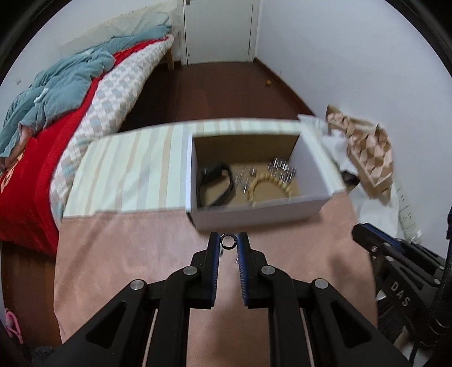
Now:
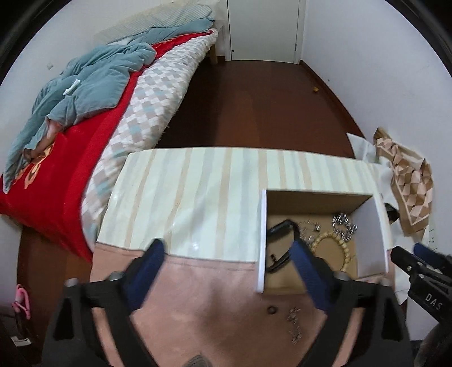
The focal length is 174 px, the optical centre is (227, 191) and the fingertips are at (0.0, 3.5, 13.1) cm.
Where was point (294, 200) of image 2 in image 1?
[225, 147]
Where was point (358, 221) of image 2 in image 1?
[295, 163]
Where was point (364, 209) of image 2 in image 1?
[298, 149]
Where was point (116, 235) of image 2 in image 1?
[78, 206]
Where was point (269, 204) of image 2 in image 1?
[199, 151]
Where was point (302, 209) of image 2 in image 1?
[237, 156]
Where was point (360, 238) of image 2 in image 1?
[301, 178]
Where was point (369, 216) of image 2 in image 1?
[302, 154]
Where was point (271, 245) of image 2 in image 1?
[209, 189]
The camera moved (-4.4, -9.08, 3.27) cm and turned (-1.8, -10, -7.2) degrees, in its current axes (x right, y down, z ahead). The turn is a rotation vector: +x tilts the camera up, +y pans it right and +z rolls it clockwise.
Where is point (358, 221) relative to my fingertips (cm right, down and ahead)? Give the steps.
In image 1: (295, 163)
Lens distortion: too large to triangulate
Depth ≈ 22.4 cm
Right of the camera ≈ 21.7 cm
Down from the camera ≈ 4.9 cm
From the fingertips = (right, down, depth) - fingertips = (21.7, 4.9, 22.4) - (0.0, 3.5, 13.1) = (21.7, 1.4, 9.3) cm
If I closed now, would that point be between the fingertips? no
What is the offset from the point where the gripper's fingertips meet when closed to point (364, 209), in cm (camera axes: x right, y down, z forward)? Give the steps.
In image 1: (298, 149)
Lens distortion: too large to triangulate
Depth ≈ 20.9 cm
Right of the camera ≈ 21.6 cm
Down from the camera ≈ 2.8 cm
From the fingertips = (right, down, depth) - fingertips = (21.6, 2.8, 20.9) - (0.0, 3.5, 13.1) = (21.6, -0.7, 7.8) cm
If I closed now, would that point be between the fingertips? no
